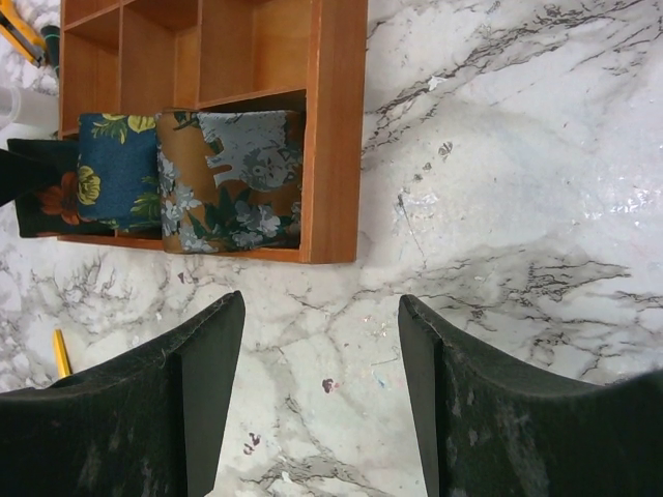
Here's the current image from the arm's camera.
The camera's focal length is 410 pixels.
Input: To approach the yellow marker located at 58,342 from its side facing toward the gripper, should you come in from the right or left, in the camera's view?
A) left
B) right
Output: B)
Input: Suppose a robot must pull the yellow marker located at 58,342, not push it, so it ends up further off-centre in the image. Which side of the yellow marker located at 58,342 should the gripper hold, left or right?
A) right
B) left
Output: B)
